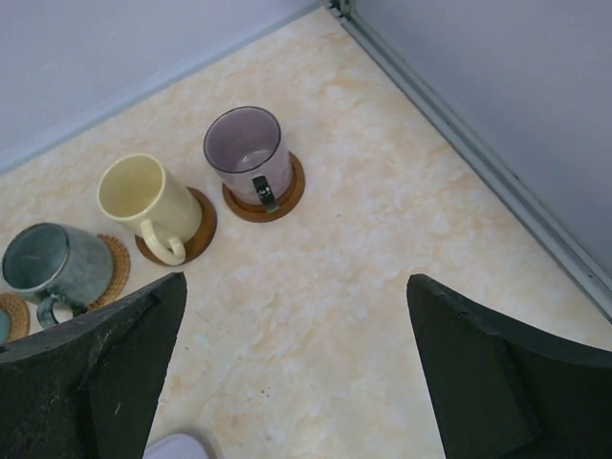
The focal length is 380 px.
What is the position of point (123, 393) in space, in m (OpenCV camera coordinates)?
(-0.049, 0.043, 0.099)

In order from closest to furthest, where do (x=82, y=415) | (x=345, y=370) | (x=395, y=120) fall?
(x=82, y=415) → (x=345, y=370) → (x=395, y=120)

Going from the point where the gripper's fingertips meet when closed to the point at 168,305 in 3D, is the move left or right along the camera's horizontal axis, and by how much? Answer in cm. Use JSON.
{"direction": "left", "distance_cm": 4.5}

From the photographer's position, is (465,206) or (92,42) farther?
(92,42)

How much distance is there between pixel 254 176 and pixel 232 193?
0.313 feet

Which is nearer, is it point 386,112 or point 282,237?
point 282,237

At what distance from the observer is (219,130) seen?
16.87 inches

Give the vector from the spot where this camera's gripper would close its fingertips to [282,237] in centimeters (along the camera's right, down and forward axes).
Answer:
(-2.5, -1.4, 31.3)

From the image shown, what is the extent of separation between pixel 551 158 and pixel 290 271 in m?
0.314

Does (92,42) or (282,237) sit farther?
(92,42)

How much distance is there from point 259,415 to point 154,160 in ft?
0.959

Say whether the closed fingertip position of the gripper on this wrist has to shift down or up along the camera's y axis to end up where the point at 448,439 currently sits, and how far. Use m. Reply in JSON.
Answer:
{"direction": "down", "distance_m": 0.042}

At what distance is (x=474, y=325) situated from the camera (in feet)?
0.311

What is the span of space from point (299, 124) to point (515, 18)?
27.6cm

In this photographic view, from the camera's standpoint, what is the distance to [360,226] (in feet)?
1.480

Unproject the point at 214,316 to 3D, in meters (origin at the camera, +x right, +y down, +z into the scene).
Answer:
(-0.106, 0.097, 0.437)

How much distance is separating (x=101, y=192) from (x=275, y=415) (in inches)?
11.78

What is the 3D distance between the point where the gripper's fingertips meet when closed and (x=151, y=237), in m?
0.285

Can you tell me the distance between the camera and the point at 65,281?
39.3cm

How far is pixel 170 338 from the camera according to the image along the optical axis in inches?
5.34

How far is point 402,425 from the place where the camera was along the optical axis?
363mm

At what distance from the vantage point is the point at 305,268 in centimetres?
44.2

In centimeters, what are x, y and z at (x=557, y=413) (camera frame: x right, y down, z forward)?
(4.4, 3.2, 6.5)

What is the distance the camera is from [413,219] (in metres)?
0.443

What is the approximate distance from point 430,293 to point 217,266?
0.367m

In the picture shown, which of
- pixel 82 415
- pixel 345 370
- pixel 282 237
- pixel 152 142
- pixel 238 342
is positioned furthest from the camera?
pixel 152 142

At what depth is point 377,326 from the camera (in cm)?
40.3
